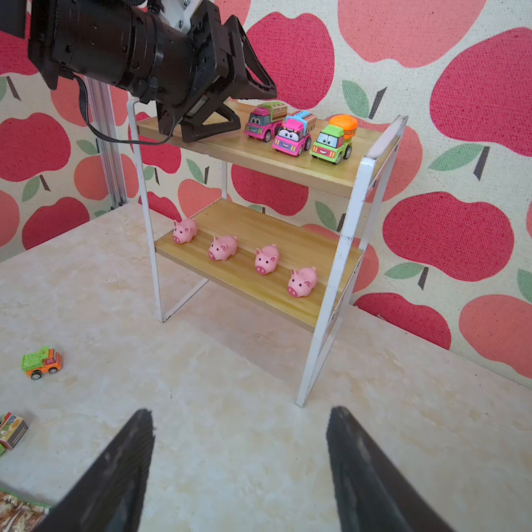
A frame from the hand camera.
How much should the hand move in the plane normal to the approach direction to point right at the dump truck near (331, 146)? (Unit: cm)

right by 9.5 centimetres; up by 4.2 centimetres

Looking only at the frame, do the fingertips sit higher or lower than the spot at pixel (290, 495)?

higher

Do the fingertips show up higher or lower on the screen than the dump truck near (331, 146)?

lower

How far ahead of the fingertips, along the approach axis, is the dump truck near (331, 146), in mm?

244 millimetres

